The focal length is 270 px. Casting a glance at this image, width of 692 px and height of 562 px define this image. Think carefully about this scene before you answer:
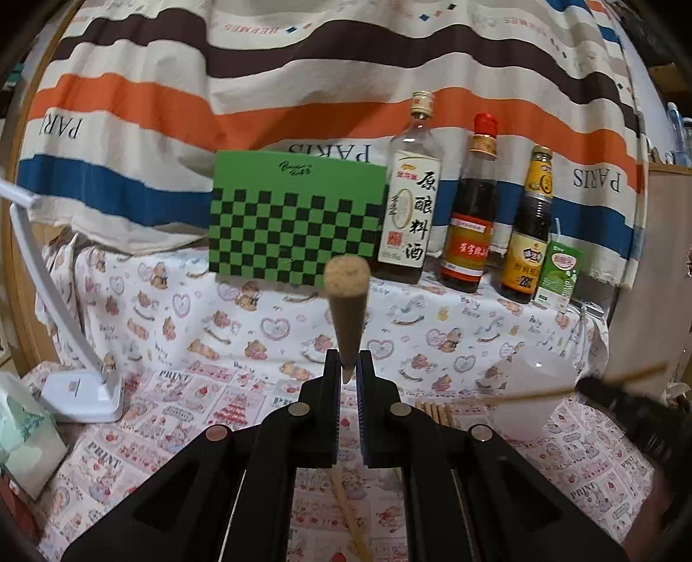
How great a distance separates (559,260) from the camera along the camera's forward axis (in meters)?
0.327

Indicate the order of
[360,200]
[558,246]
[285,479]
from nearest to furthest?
[285,479], [360,200], [558,246]

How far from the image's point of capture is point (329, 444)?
0.065 meters

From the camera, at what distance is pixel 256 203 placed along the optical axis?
9.53 inches

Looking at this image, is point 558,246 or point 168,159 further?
point 558,246

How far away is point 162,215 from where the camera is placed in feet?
0.947

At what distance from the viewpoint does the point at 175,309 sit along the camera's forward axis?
297mm

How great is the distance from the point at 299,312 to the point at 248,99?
0.923ft

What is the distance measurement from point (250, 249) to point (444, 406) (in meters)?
0.316

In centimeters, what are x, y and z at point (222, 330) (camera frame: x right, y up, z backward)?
(-15.5, -5.3, -31.1)

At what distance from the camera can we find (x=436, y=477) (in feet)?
0.152

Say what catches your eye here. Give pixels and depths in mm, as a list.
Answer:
- bottles (469,216): 312 mm
- table (242,329): 310 mm

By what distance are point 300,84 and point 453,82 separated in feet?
0.695

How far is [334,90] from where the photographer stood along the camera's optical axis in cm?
27.5

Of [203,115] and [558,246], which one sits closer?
[203,115]

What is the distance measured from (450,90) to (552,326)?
1.288 feet

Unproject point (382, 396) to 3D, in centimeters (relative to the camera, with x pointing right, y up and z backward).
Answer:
(1.3, -3.7, -8.4)

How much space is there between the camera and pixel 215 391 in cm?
28.0
